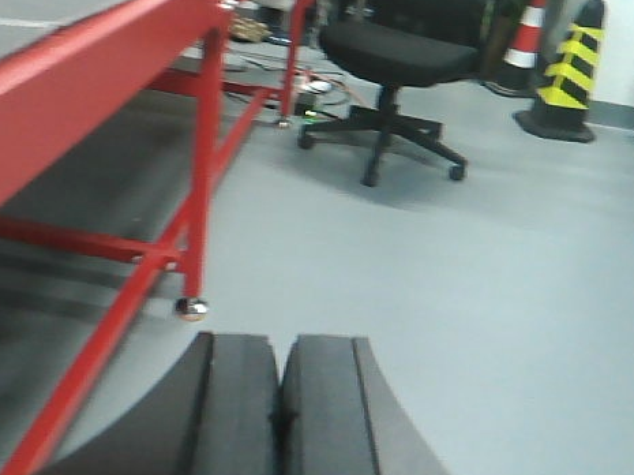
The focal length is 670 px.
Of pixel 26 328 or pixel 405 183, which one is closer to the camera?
pixel 26 328

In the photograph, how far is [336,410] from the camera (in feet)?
0.329

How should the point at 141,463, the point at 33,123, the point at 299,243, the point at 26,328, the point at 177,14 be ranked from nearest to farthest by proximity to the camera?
the point at 141,463, the point at 33,123, the point at 177,14, the point at 26,328, the point at 299,243

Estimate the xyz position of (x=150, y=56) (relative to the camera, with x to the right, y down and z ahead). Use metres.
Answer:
(-0.212, -0.231, 0.848)

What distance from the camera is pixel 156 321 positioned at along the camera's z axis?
5.045 ft

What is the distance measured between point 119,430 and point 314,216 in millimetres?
2093

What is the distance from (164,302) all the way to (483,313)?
84.0cm

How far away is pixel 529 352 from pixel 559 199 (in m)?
1.085

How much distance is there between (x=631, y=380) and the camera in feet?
5.493

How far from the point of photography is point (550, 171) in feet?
9.553

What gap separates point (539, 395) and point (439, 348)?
24.0cm

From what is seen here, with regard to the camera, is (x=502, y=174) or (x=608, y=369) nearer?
(x=608, y=369)

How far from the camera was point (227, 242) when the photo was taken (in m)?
1.946

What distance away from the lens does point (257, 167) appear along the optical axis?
2.455 m

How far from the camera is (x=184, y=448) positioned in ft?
0.286

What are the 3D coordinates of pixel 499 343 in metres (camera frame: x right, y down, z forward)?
(0.454, 0.264, 1.728)

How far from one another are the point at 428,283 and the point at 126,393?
3.081 feet

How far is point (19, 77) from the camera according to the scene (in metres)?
0.537

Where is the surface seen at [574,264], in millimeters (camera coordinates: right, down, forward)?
(801, 83, 2179)

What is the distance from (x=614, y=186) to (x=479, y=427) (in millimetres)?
1775

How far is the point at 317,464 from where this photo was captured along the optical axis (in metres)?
0.089

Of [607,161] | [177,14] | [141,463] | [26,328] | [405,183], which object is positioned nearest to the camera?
[141,463]
